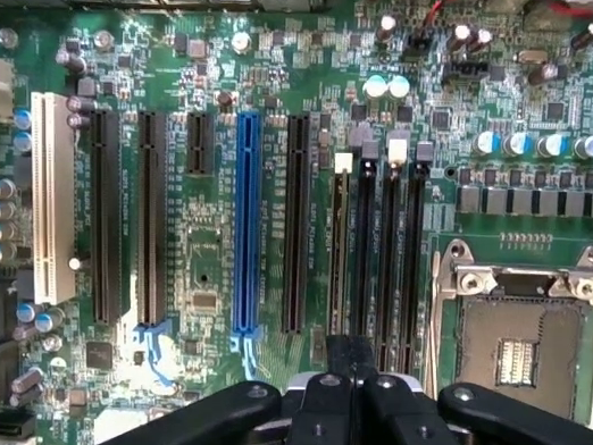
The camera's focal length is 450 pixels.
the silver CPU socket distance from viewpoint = 18.4 cm
